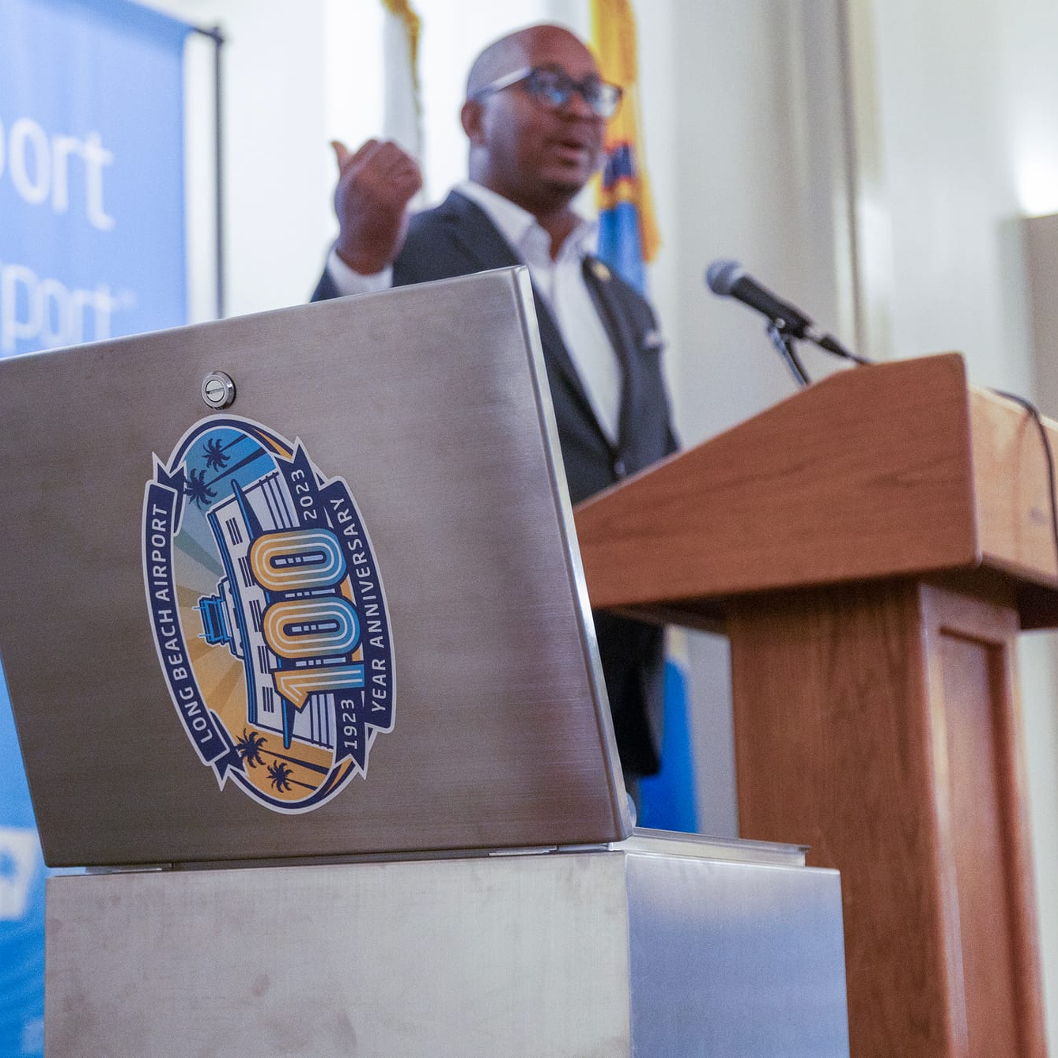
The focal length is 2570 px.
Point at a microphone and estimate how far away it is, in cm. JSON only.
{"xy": [770, 305], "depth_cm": 225.3}
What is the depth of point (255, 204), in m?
2.509
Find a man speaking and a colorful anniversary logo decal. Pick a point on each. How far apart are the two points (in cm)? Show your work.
Man speaking: pixel (574, 291), depth ≈ 271.7 cm
Colorful anniversary logo decal: pixel (267, 612), depth ≈ 160.4 cm
Offset across the image ≈ 43.0 cm
Depth offset = 271.7 - 160.4 = 111.3 cm
Total distance = sqrt(offset across the image^2 + depth offset^2) = sqrt(43.0^2 + 111.3^2) = 119.3 cm
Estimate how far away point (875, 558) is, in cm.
203.0
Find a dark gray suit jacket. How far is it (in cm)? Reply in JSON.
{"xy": [576, 428], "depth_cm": 265.8}
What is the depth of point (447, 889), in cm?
157.9
